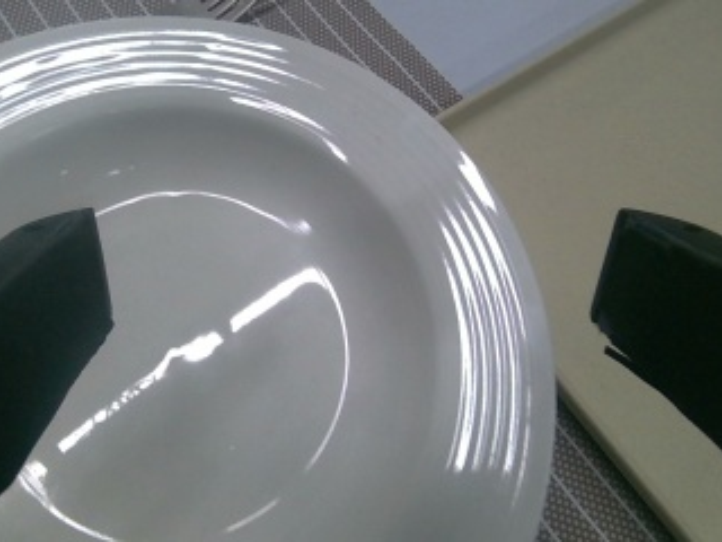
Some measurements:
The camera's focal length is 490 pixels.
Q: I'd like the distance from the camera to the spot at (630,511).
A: 16.7 centimeters from the camera.
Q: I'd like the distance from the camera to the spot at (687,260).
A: 7.5 centimeters from the camera.
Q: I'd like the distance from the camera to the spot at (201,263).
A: 16.2 centimeters from the camera.
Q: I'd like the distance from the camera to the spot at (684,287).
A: 7.6 centimeters from the camera.
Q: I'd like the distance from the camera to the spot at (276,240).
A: 16.9 centimeters from the camera.
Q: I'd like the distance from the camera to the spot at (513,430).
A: 13.7 centimeters from the camera.
